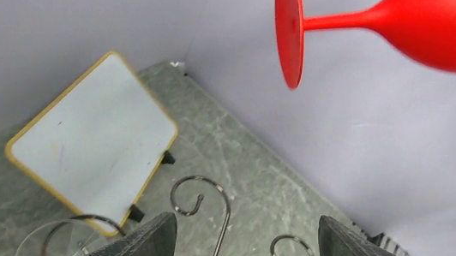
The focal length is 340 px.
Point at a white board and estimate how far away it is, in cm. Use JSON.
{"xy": [93, 149], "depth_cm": 55.8}
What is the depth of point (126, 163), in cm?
61.0
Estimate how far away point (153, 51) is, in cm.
80.6
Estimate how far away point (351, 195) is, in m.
0.864
